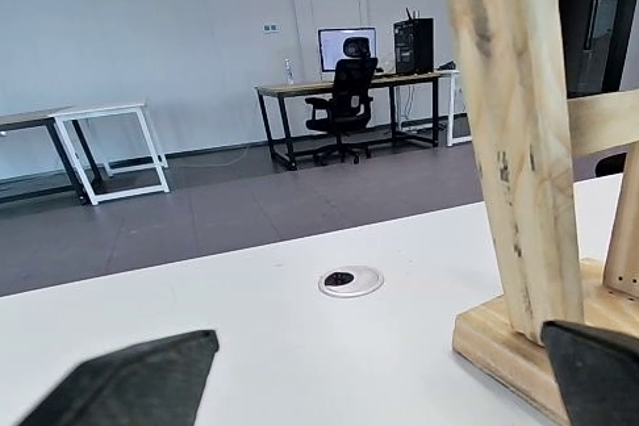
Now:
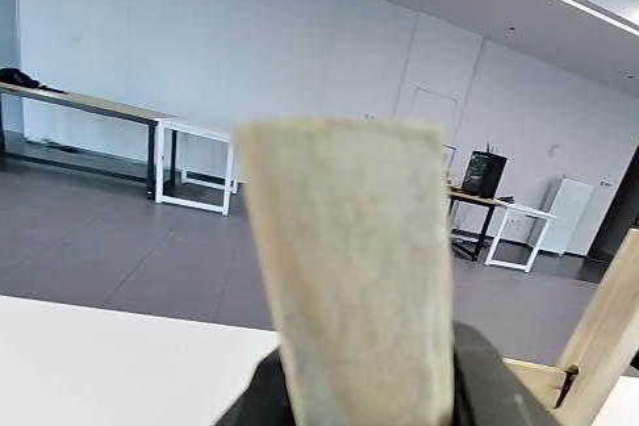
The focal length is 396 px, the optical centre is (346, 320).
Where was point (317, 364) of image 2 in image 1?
moved
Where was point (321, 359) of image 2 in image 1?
moved
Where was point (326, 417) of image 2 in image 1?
moved
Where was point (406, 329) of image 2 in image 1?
moved
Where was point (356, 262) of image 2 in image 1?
moved
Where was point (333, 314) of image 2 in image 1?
moved
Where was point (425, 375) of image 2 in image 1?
moved
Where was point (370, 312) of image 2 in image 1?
moved
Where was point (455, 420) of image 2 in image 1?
on the gripper
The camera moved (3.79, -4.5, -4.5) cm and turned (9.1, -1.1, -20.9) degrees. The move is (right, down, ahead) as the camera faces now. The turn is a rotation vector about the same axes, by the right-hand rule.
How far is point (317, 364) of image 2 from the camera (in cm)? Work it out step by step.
Same point in image 1: it moved, so can't triangulate
Depth ≈ 5.9 cm
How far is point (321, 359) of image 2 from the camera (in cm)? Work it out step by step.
Same point in image 1: it moved, so can't triangulate
Depth ≈ 5.8 cm
